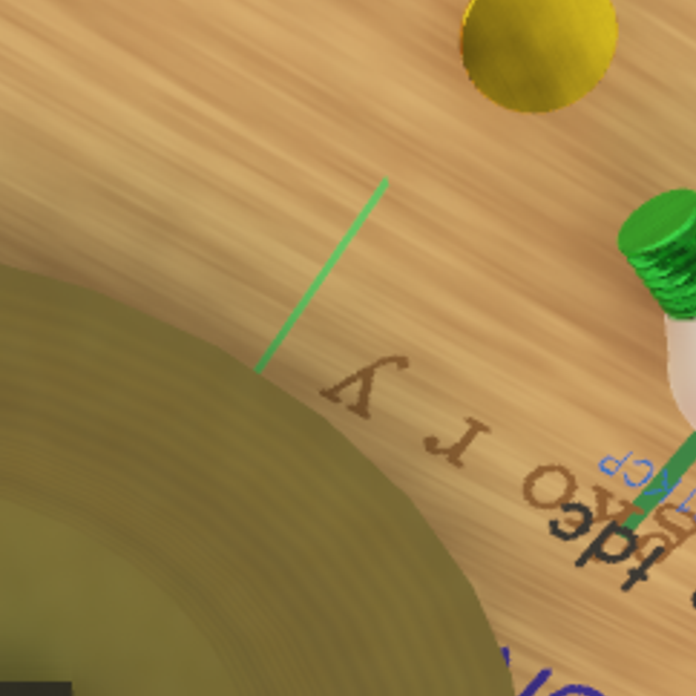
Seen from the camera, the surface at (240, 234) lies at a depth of 17.8 cm.
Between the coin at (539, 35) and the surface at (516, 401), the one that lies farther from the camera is the surface at (516, 401).
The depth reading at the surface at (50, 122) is 17.0 cm.
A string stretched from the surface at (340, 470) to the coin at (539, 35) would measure 6.1 cm.
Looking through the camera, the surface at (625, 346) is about 18.8 cm away.
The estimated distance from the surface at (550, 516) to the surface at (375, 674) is 3.4 cm.
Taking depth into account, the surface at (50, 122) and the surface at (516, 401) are 7.4 cm apart.
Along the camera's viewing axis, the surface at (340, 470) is 17.9 cm out.
